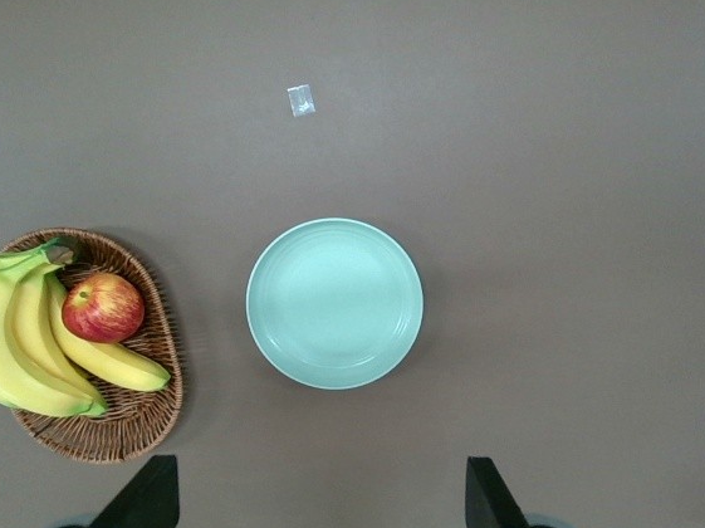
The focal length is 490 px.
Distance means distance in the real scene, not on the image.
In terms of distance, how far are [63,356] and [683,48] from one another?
744mm

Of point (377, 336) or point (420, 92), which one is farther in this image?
point (377, 336)

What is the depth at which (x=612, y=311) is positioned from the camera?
573 mm

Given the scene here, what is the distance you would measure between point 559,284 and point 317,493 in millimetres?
397

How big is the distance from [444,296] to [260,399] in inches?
10.04

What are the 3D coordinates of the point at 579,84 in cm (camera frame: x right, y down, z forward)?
(24.6, -19.4, 53.1)

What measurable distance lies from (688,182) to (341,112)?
15.68 inches

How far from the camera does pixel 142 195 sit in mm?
549

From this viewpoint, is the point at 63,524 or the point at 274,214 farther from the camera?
the point at 63,524

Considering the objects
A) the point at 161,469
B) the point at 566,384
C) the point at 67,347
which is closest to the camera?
the point at 161,469

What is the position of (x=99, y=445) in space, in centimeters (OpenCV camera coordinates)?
(-30.2, 21.7, 57.1)

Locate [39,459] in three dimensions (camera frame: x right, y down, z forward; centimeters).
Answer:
(-39.6, 24.7, 60.3)

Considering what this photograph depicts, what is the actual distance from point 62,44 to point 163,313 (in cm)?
30.5

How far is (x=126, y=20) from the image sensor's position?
519 millimetres

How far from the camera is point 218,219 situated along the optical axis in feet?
1.82

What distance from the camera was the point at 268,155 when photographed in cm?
54.3

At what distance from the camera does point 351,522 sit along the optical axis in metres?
0.62

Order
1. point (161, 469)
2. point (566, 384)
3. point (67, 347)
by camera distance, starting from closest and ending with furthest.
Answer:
point (161, 469) → point (67, 347) → point (566, 384)

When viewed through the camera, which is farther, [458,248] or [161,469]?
[458,248]

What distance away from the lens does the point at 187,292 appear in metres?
0.57

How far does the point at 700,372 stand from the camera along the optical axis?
0.59 m

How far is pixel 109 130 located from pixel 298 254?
246 mm

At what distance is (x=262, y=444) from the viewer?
1.970ft
